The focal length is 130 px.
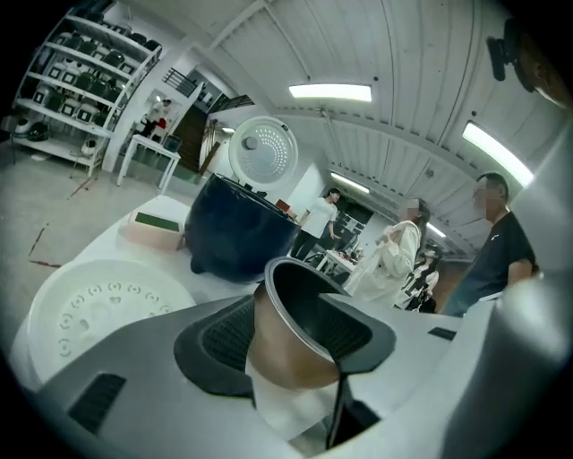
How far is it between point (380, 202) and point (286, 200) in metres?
2.954

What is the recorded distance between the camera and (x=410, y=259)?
0.576 m

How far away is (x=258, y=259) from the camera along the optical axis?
270 millimetres

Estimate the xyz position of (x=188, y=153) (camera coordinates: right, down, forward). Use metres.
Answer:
(-3.444, -2.619, 3.728)

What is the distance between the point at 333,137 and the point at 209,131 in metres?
4.835

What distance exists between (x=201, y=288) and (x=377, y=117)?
2.641 meters

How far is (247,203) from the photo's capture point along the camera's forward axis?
0.231 m

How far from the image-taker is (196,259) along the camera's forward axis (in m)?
0.254

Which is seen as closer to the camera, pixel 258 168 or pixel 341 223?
pixel 258 168

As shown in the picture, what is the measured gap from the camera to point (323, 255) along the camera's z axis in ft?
10.270

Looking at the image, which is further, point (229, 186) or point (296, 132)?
point (296, 132)

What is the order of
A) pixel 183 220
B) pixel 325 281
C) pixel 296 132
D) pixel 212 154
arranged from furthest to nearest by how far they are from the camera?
pixel 212 154 > pixel 296 132 > pixel 183 220 > pixel 325 281

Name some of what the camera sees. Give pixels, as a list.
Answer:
- pot (304, 332)

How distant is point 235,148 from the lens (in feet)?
1.230

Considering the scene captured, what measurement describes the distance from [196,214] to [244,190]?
20.9 centimetres

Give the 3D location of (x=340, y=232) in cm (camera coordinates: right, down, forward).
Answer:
(197.7, 13.6, 484.9)

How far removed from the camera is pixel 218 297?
0.814 ft

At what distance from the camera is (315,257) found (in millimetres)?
3230
